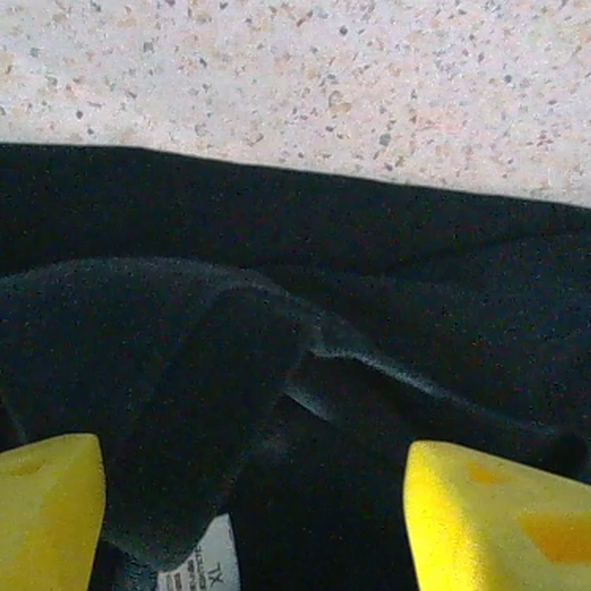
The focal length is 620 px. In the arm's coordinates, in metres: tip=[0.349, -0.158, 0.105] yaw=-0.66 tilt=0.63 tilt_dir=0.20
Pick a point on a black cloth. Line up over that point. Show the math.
Black cloth: at (256, 332)
Spot straight below the gripper: (199, 428)
Offset right in the picture ~ 0.014 m
Offset up in the picture ~ 0.016 m
Picture right, in the arm's axes = (cos(yaw), sin(yaw)) = (cos(-0.66), sin(-0.66)) = (0.790, -0.613)
Picture up, in the arm's axes = (-sin(yaw), cos(yaw)) = (0.613, 0.790)
Move = offset right * picture right + offset up * picture up = 0.014 * (0.790, -0.613) + 0.016 * (0.613, 0.790) = (0.021, 0.004) m
New position = tip + move = (0.349, -0.158) + (0.021, 0.004) = (0.370, -0.154) m
Distance to move = sqrt(0.021**2 + 0.004**2) = 0.021 m
Lined up before the move (within 0.02 m)? 0.021 >= 0.02, so no
